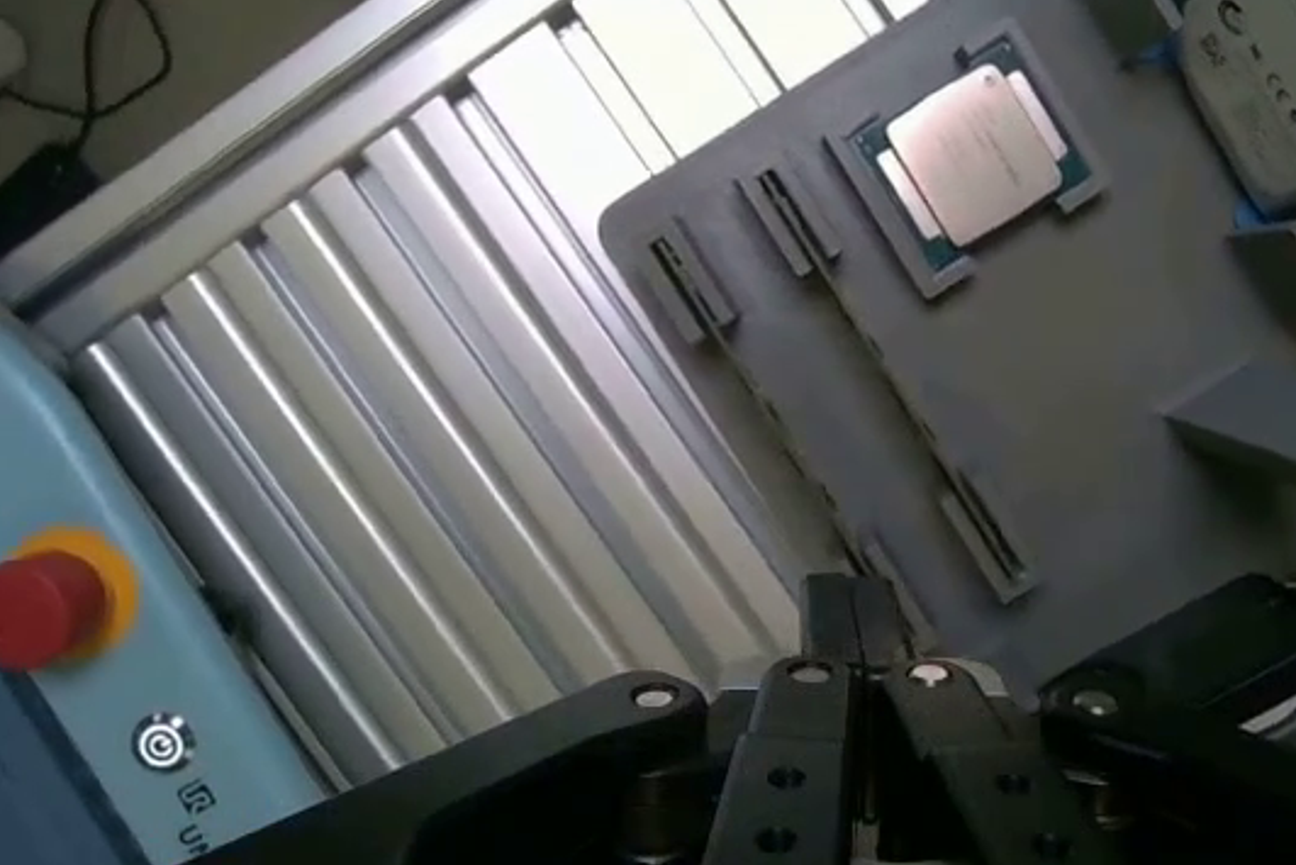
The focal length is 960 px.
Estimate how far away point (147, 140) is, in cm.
113.0
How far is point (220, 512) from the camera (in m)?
0.310
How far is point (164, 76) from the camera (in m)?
1.124
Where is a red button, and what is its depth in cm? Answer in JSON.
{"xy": [45, 595], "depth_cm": 25.6}
